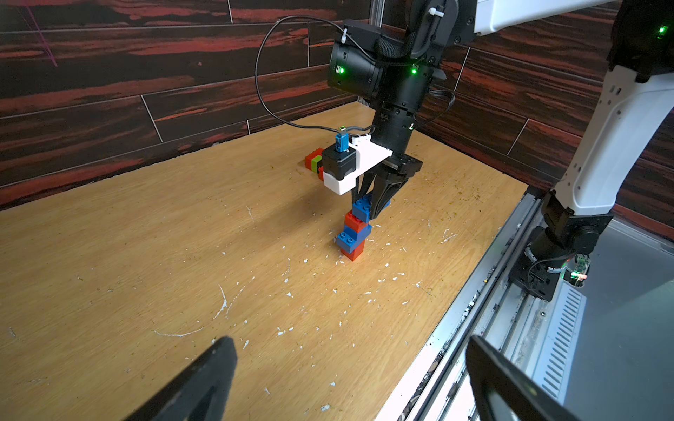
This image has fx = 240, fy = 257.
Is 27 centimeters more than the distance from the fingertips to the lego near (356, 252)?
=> No
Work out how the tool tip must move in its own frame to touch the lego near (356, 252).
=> Right by 2.1 centimeters, down by 17.1 centimeters and forward by 29.7 centimeters
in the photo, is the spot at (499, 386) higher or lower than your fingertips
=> Lower
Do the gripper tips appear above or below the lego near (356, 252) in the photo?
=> Below
